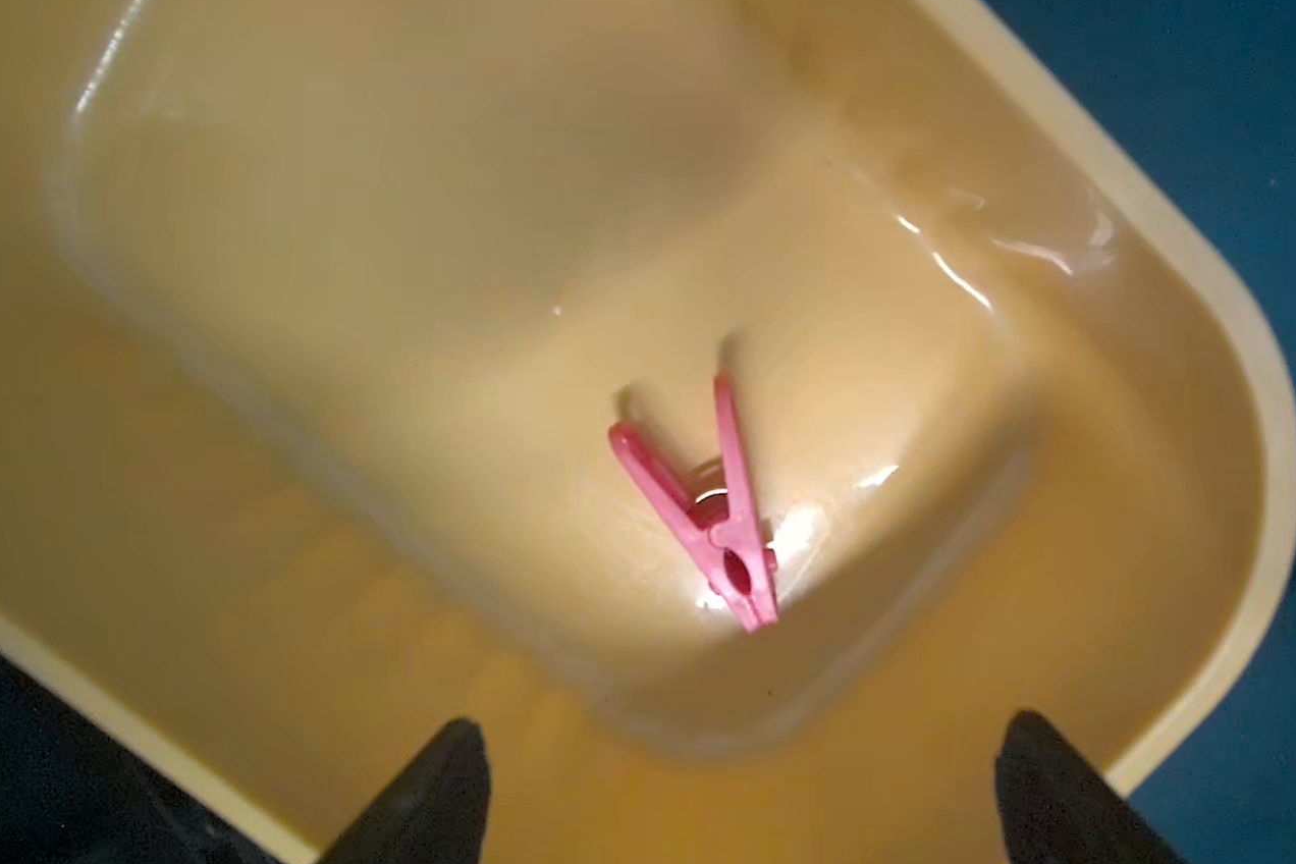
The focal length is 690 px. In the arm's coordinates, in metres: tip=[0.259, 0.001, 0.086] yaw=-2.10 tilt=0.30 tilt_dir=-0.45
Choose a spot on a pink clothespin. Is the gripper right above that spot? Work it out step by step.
Pink clothespin: at (718, 517)
Spot straight below the gripper: (738, 546)
Gap right in the picture ≈ -0.005 m
Gap up in the picture ≈ 0.007 m
Picture right, in the arm's axes = (cos(yaw), sin(yaw)) = (cos(-2.10), sin(-2.10)) = (-0.505, -0.863)
Picture up, in the arm's axes = (-sin(yaw), cos(yaw)) = (0.863, -0.505)
Move = gap right * picture right + gap up * picture up = -0.005 * (-0.505, -0.863) + 0.007 * (0.863, -0.505) = (0.009, 0.001) m
New position = tip + move = (0.259, 0.001) + (0.009, 0.001) = (0.268, 0.002) m
Distance to move = sqrt(0.009^2 + 0.001^2) = 0.009 m
Lined up (within 0.02 m)? 0.009 < 0.02, so yes
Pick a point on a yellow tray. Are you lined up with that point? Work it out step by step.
Yellow tray: at (383, 168)
Spot straight below the gripper: (738, 546)
Gap right in the picture ≈ -0.083 m
Gap up in the picture ≈ 0.083 m
Picture right, in the arm's axes = (cos(yaw), sin(yaw)) = (cos(-2.10), sin(-2.10)) = (-0.505, -0.863)
Picture up, in the arm's axes = (-sin(yaw), cos(yaw)) = (0.863, -0.505)
Move = gap right * picture right + gap up * picture up = -0.083 * (-0.505, -0.863) + 0.083 * (0.863, -0.505) = (0.114, 0.030) m
New position = tip + move = (0.259, 0.001) + (0.114, 0.030) = (0.373, 0.031) m
Distance to move = sqrt(0.114^2 + 0.030^2) = 0.118 m
Lined up (within 0.02 m)? 0.118 >= 0.02, so no
